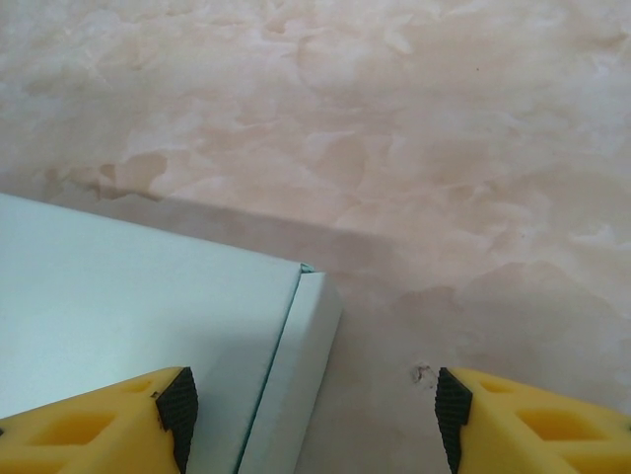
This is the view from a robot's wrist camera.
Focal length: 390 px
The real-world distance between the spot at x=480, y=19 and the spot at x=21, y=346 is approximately 22.1 cm.
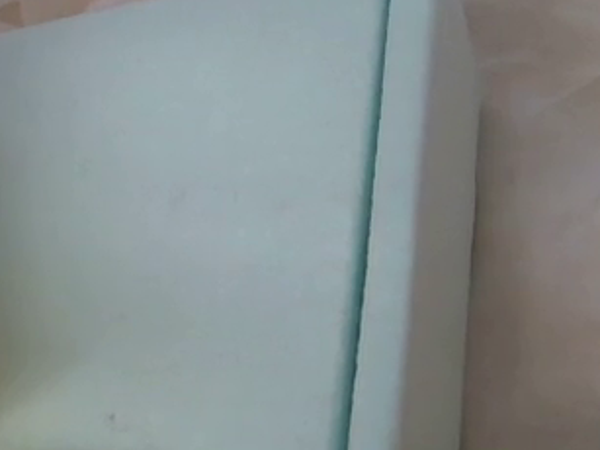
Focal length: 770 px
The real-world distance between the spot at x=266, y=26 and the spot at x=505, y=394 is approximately 6.7 cm.
